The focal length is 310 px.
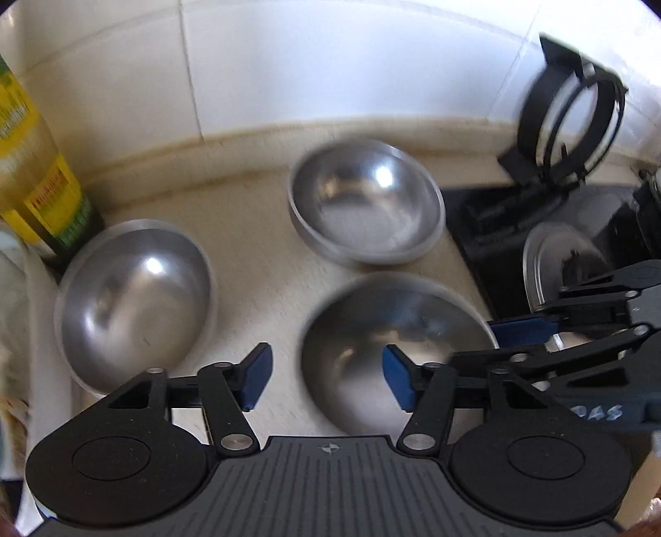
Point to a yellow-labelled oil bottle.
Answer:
(33, 174)

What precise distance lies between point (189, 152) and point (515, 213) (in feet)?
1.08

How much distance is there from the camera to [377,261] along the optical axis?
18.4cm

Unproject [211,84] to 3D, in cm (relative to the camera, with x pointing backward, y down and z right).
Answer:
(-19.0, -14.8, -9.1)

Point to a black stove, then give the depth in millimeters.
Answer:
(490, 244), 260 millimeters

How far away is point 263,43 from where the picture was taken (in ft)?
0.57

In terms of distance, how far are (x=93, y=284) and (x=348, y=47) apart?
0.25 meters

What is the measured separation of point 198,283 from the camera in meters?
0.17

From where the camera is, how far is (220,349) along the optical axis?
195 millimetres

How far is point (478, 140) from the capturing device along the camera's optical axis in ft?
1.04

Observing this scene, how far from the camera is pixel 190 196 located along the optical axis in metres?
0.25

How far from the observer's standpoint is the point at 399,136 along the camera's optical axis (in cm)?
28.4

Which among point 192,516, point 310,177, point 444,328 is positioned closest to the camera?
point 192,516

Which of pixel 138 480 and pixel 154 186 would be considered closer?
pixel 138 480

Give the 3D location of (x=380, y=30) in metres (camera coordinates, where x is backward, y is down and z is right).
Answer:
(-0.186, -0.199, 0.040)

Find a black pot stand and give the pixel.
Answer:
(566, 116)

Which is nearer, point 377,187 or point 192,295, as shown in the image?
point 192,295

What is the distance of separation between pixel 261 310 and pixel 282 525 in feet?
0.59

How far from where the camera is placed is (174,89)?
18.0 cm

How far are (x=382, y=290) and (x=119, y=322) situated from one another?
16.3cm
